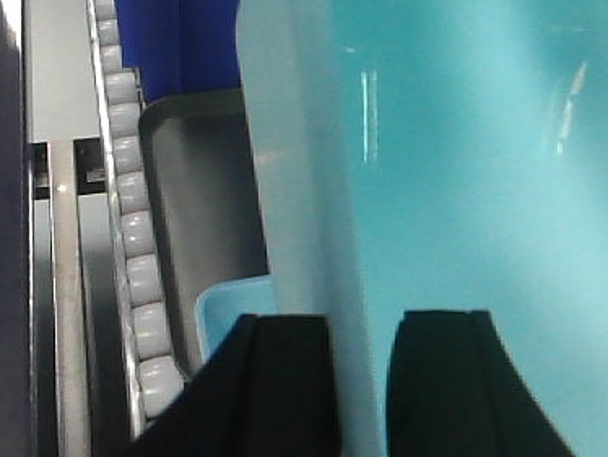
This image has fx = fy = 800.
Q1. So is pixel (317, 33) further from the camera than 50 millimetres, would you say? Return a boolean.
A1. true

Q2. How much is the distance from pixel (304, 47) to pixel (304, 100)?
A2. approx. 9 millimetres

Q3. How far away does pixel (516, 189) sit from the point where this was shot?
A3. approx. 217 millimetres

